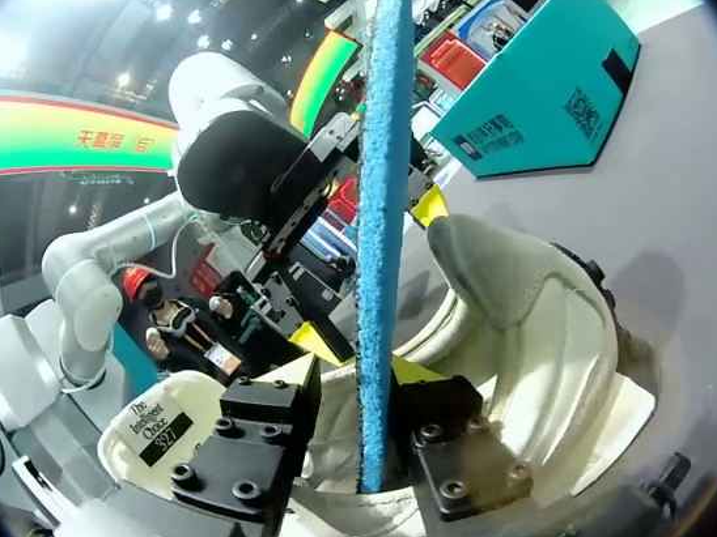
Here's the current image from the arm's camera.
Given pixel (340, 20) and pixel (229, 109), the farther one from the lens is pixel (340, 20).
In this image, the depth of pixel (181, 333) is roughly 120.4 centimeters.
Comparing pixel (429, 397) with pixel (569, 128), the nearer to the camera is pixel (429, 397).
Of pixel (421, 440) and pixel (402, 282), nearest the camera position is pixel (421, 440).
